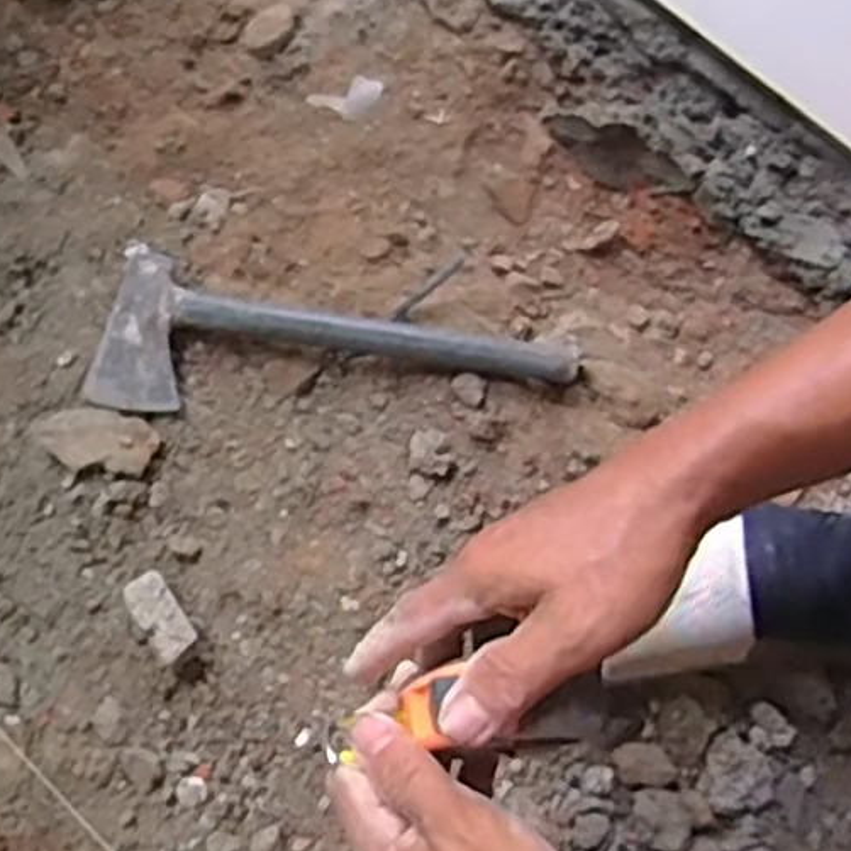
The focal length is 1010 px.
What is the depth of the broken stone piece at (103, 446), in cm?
58.8
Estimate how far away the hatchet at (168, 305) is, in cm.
60.6
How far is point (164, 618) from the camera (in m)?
0.550
